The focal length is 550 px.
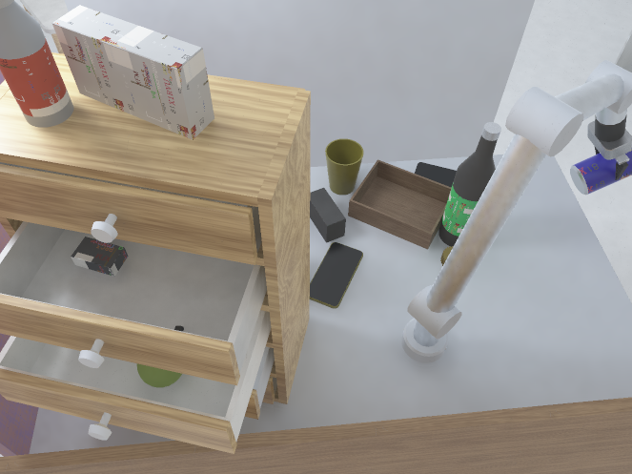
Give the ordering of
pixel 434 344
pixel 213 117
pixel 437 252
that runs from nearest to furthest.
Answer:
pixel 213 117 → pixel 434 344 → pixel 437 252

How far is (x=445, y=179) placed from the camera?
4.260 ft

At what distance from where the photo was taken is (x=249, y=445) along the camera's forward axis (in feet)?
2.512

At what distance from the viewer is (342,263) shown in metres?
1.147

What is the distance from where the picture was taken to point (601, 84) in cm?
82.9

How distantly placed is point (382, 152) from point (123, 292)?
1.219m

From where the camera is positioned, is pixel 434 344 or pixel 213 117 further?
pixel 434 344

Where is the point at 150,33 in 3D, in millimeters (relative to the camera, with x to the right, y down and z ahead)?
(-169, -208, 563)

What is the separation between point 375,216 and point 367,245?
0.210 feet

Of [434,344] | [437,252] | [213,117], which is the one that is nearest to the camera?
[213,117]

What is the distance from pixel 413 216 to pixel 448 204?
0.121 m

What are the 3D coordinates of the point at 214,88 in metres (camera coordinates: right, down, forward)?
(-0.120, -0.177, 0.655)

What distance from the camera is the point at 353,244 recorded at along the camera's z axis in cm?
118.8

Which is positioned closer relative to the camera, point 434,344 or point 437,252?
point 434,344

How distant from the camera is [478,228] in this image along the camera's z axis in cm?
80.5

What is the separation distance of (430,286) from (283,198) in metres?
0.437

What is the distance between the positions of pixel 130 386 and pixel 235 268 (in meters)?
0.217

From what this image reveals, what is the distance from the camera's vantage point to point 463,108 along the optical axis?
1681 millimetres

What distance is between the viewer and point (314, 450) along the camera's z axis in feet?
2.632

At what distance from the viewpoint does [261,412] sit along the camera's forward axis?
961 millimetres

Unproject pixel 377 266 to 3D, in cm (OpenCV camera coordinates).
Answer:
(12.9, 6.2, 115.4)

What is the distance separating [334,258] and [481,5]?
79.0 cm

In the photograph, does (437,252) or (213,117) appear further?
(437,252)
